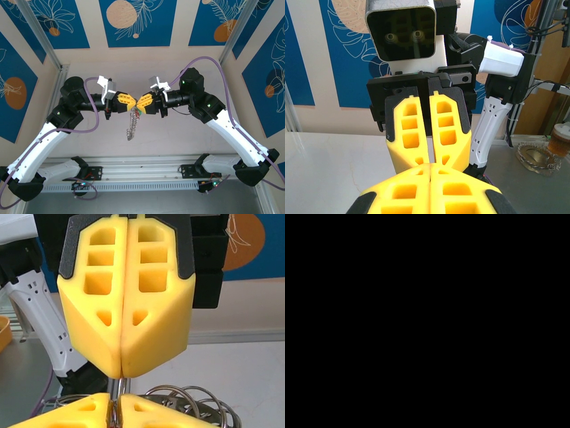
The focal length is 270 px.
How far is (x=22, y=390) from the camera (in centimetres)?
63.6

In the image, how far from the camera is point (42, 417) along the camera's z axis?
7.1 centimetres

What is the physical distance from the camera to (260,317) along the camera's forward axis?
0.822 metres

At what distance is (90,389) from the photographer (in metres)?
0.491

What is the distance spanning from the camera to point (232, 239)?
0.673m

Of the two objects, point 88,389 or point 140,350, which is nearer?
point 140,350

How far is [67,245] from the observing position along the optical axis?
0.104m

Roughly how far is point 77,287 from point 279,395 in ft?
2.018

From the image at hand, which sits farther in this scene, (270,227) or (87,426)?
(270,227)

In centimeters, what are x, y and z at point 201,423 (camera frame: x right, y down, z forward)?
(1.5, 2.7, 7.3)

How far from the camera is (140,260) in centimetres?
10.0

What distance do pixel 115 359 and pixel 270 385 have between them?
62.2 cm

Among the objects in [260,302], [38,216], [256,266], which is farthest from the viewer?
[260,302]

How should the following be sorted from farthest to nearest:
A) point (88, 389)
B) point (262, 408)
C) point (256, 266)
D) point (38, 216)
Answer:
1. point (256, 266)
2. point (262, 408)
3. point (88, 389)
4. point (38, 216)

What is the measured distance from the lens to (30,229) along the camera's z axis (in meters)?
0.319

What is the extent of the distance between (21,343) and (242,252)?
67.1 centimetres

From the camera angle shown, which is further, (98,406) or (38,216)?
(38,216)

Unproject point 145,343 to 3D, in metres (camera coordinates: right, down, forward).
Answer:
(0.001, 0.007, 0.085)

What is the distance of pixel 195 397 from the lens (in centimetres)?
60.6

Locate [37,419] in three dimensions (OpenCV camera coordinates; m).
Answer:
(-0.028, 0.026, 0.069)

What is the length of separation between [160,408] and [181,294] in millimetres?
37

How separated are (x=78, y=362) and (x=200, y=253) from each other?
15.05 inches

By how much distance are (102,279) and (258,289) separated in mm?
745
